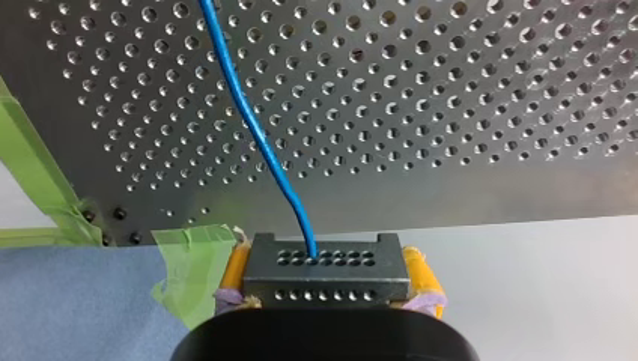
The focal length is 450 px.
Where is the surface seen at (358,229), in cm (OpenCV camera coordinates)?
(3.2, 3.1, 38.2)

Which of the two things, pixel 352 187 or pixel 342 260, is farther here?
pixel 352 187

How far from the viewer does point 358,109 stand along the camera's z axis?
306mm

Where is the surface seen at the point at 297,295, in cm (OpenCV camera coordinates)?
(-0.6, 2.5, 11.3)

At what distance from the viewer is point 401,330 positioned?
8.0 centimetres

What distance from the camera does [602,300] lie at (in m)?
0.586

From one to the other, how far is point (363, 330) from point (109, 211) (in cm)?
35.7

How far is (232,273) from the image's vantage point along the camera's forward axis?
0.385ft

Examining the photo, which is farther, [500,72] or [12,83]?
[12,83]

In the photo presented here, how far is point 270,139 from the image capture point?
0.326 meters

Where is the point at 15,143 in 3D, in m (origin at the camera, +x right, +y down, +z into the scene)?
(-0.230, -0.037, 0.343)

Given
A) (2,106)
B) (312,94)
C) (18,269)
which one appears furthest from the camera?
(18,269)

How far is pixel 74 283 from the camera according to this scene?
54.4 centimetres

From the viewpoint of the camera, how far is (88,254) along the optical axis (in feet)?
1.762

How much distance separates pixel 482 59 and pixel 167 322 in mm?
478

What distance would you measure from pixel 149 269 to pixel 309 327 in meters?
0.517

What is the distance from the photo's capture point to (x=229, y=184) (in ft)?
1.173

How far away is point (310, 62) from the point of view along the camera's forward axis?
286 mm

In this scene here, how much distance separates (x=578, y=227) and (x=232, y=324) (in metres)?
0.473

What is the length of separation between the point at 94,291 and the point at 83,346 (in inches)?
3.00

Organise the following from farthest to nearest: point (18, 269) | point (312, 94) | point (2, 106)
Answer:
point (18, 269), point (2, 106), point (312, 94)

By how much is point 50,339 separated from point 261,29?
49.5 cm
